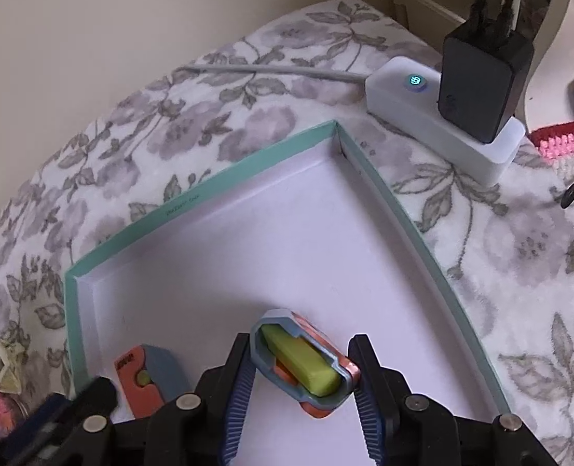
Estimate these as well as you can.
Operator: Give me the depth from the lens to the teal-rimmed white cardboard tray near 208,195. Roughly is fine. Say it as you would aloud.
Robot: Two hundred four millimetres.
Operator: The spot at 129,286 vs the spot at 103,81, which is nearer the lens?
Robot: The spot at 129,286.
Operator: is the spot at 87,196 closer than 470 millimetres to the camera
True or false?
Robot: True.
